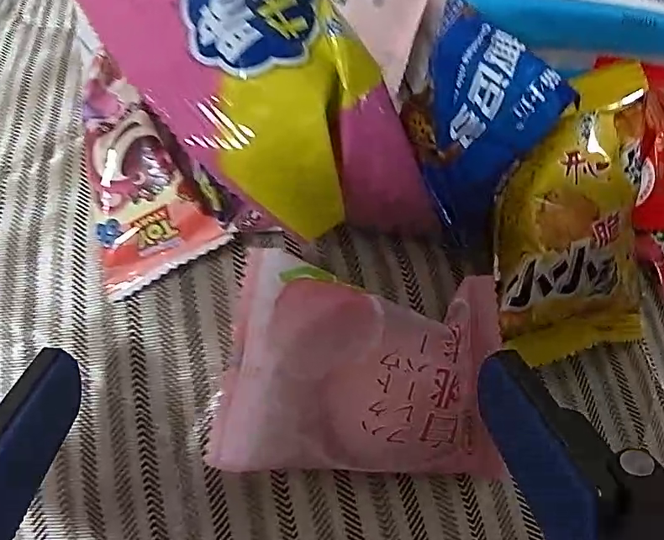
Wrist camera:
Question: What's the 3D distance the blue packet near column 491, row 115 to point column 635, row 406 (cm)?
Answer: 10.3

Question: Along the camera's depth axis, how much farther is point column 635, row 406 than the pink-and-yellow bag near column 264, row 98 (cm)?
Answer: 3.5

Question: How far off is the blue packet near column 491, row 115 from whoever took this picture (cm)?
Answer: 12.5

Question: Okay, point column 392, row 239 versus the yellow packet near column 566, row 233: which one's closer to the camera?
Answer: yellow packet near column 566, row 233

Question: From where this photo was taken, how far away is point column 596, row 97 (cm)?
Answer: 12.0

Question: How far away from the viewer does the pale pink packet near column 356, row 384 sit (cm)?
Answer: 11.5

Question: How far is point column 161, row 275 from where the picture was taken (cm)?
Answer: 13.3

Question: Could you estimate how far point column 563, row 440 is from the camera (cm)?
Answer: 8.0

